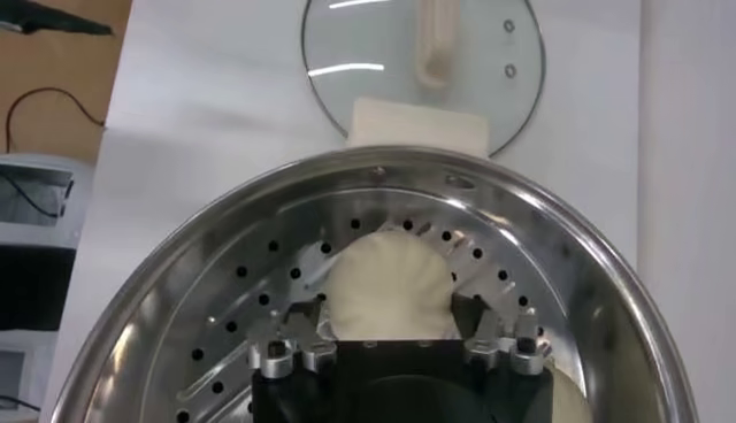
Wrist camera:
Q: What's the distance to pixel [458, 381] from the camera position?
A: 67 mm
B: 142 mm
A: B
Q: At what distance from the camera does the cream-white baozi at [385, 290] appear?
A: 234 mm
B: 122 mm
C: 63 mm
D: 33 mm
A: A
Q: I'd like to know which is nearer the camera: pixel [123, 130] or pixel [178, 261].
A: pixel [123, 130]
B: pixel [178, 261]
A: B
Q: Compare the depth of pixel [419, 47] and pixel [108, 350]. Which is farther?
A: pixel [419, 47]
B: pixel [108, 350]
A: A
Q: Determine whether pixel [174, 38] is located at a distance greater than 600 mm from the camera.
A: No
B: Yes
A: A
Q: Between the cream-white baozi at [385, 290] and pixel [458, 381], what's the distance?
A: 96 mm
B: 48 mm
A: A
